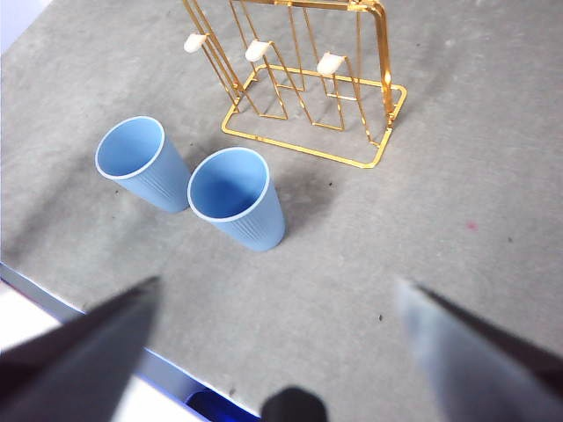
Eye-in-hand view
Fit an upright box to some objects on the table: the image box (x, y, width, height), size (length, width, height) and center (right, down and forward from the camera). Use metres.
blue plastic cup: [187, 147, 98, 104], [0.083, 0.081, 0.102], [-0.039, -0.004, 0.424] m

